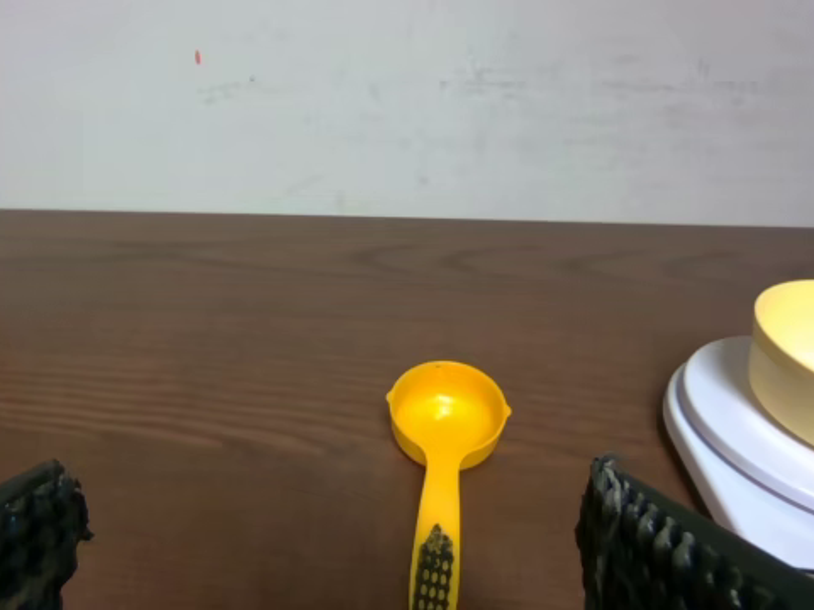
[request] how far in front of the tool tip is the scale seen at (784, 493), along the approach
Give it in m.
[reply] 0.121
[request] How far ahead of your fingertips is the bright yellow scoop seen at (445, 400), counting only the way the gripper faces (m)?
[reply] 0.202
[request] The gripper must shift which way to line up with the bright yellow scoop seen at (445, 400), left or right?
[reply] right
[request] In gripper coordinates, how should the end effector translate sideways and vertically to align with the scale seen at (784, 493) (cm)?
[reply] right: 21.2; down: 12.0
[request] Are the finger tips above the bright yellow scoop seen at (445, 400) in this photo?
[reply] no
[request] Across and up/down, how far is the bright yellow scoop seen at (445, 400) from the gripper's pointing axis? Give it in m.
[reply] right: 0.066; down: 0.125
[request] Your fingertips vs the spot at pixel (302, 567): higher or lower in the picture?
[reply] higher
